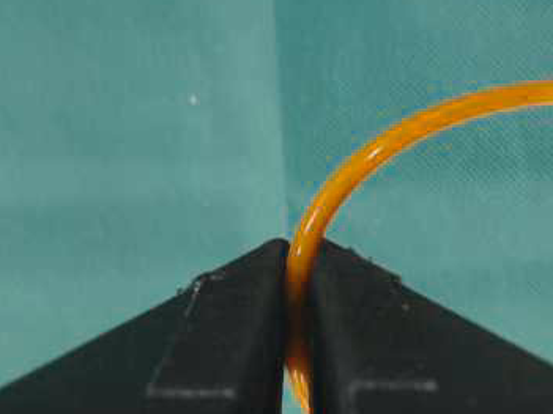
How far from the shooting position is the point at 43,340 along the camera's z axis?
0.303 metres

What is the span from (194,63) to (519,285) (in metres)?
0.112

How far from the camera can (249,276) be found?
0.408ft

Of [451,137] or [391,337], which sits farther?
[451,137]

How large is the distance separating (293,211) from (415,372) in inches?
7.96

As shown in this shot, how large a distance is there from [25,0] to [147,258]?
7.9 cm

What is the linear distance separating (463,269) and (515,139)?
40 millimetres

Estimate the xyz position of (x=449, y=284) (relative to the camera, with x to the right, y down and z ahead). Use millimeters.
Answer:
(50, 22, 294)

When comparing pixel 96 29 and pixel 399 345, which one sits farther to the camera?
pixel 96 29

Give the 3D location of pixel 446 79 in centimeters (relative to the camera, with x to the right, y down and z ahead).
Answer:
(4.6, -3.5, 27.9)

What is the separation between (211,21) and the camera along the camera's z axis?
27.7cm

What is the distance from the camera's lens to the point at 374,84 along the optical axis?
0.280 m

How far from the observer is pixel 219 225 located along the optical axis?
0.292m

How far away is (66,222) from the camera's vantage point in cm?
29.3

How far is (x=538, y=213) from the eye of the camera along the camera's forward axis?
288mm

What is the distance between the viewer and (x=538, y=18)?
10.80 inches

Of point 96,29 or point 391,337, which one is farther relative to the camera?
point 96,29

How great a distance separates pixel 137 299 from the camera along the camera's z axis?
299mm

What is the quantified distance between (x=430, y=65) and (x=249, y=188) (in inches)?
2.38

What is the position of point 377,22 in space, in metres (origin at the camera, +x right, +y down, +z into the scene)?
(0.027, -0.050, 0.276)

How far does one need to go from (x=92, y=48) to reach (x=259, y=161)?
5.5 centimetres
